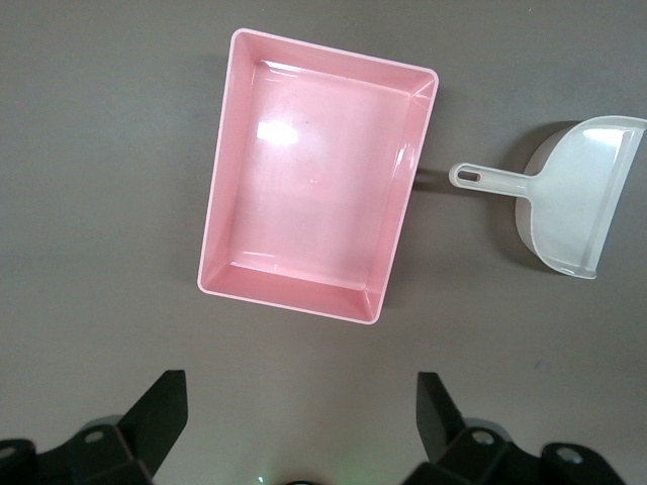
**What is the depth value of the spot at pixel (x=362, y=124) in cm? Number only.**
55.2

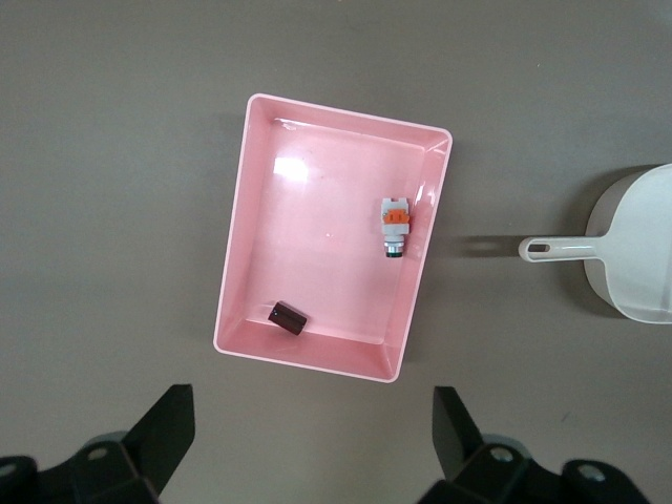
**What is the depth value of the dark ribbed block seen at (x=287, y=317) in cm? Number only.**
59.8

